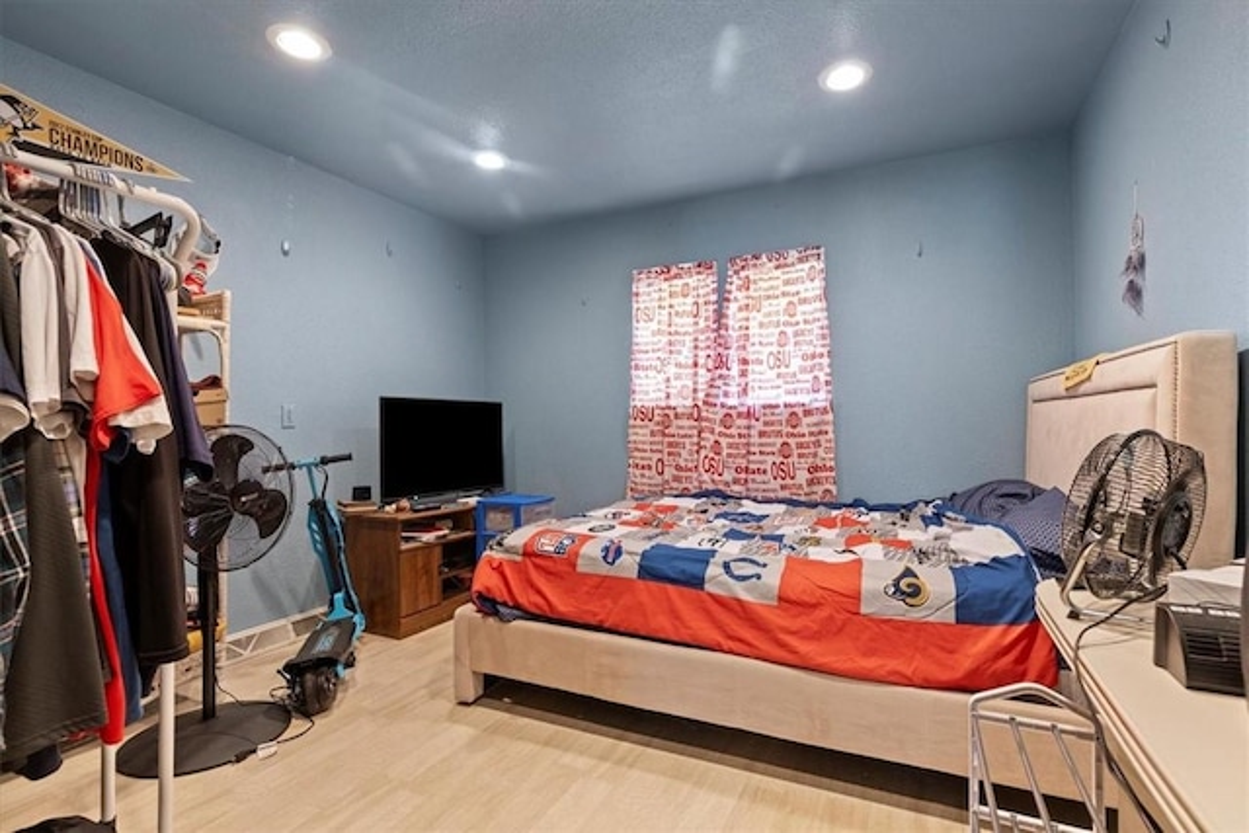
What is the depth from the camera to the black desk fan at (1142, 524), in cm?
114.4
